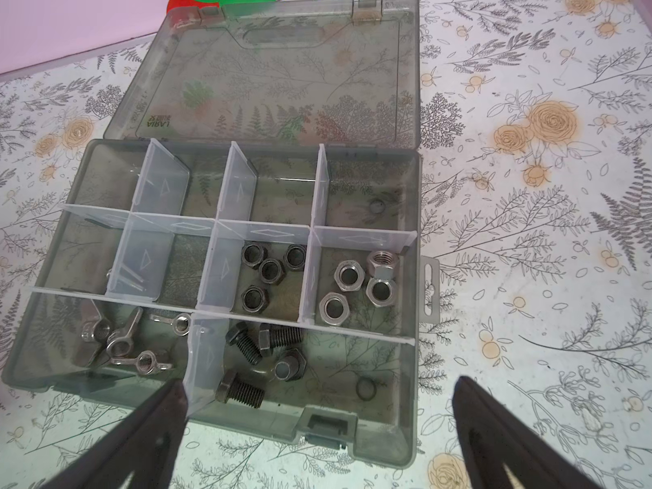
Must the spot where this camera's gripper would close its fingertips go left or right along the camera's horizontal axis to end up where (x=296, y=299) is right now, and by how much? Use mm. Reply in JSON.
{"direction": "left", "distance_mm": 24}

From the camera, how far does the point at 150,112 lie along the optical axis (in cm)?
29.1

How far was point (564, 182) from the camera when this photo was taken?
24.3 centimetres

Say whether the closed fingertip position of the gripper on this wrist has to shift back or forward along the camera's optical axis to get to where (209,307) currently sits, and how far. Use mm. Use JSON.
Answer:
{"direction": "forward", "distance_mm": 107}

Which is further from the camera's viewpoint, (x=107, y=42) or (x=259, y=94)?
(x=107, y=42)

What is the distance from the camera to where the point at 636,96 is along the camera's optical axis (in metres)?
0.256

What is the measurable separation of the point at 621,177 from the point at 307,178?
0.271 metres

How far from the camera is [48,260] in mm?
222

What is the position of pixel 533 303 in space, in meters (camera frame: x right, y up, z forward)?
(0.163, -0.044, 0.221)

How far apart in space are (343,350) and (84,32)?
1.643ft

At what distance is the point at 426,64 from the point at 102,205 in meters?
0.356

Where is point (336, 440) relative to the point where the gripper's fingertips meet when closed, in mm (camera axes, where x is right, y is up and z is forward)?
(8, -63, 74)

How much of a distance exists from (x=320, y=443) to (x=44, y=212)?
14.38 inches

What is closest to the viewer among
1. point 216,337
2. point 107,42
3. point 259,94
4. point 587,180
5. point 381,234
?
point 381,234

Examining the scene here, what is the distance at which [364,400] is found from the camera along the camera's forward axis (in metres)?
0.215

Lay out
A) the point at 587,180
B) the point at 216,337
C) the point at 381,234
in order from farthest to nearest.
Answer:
1. the point at 587,180
2. the point at 216,337
3. the point at 381,234

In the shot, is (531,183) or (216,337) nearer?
(216,337)

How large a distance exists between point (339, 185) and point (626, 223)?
0.237m

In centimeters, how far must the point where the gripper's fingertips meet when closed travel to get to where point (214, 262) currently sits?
14.1

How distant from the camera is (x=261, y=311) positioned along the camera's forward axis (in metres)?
0.233

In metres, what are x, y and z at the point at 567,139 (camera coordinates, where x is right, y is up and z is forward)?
(0.219, 0.088, 0.252)

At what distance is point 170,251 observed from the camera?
264mm

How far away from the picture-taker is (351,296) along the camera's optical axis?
0.771ft

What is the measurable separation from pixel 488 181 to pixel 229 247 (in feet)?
0.772

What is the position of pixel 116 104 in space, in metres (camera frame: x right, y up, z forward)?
(-0.256, 0.159, 0.325)

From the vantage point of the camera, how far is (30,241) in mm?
288

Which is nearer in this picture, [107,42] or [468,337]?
[468,337]
